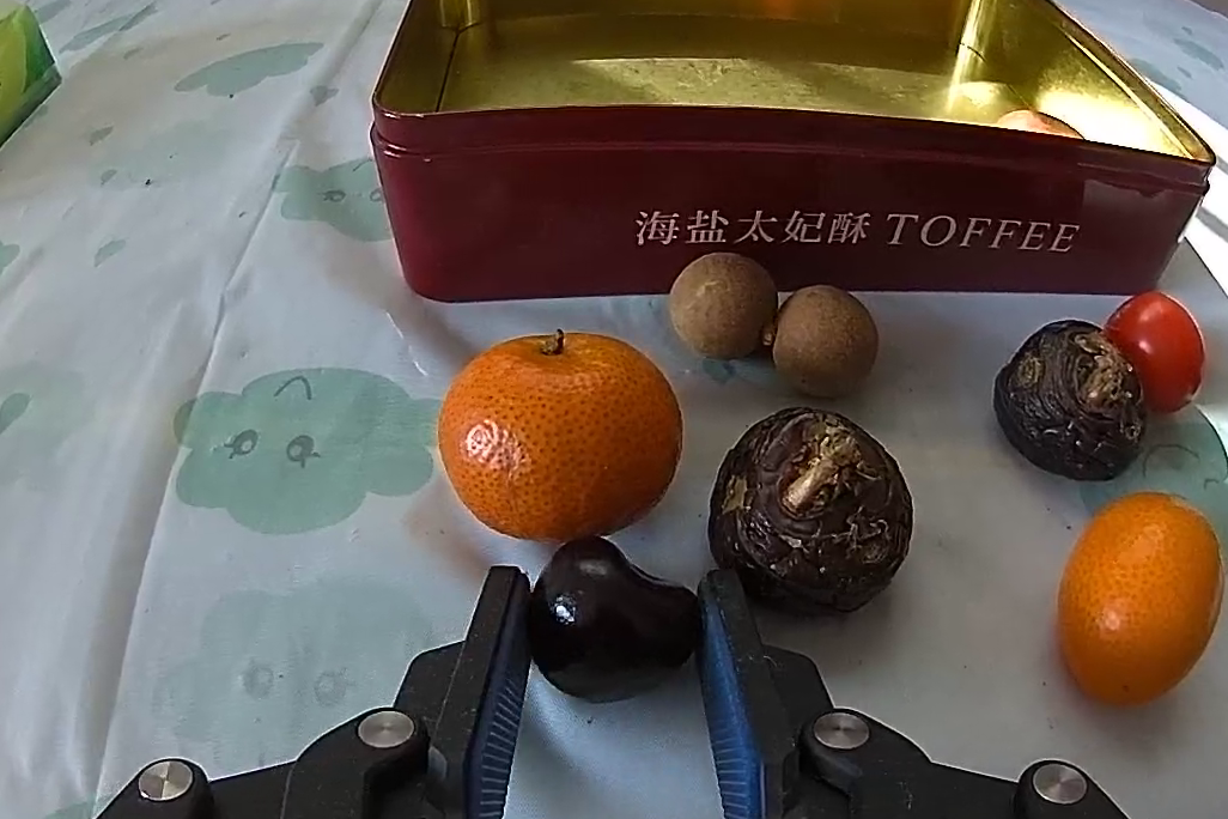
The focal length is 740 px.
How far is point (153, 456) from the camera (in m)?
0.15
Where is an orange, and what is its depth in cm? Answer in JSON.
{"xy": [561, 435], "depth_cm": 11.7}
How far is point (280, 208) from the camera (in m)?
0.20
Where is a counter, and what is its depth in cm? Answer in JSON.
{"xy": [8, 546], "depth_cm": 12.9}
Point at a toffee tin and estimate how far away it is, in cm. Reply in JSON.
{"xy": [786, 235], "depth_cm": 16.7}
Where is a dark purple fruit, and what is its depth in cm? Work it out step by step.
Position in the image: (607, 620)
Opposite edges: (535, 585), (676, 672)
Size in pixels = sqrt((676 - 535)^2 + (672 - 585)^2) = 166 px
Actual size: about 2.6 cm
Distance = focal length * actual size / size in pixels = 740 * 2.6 / 166 = 11.6 cm
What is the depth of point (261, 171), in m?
0.22
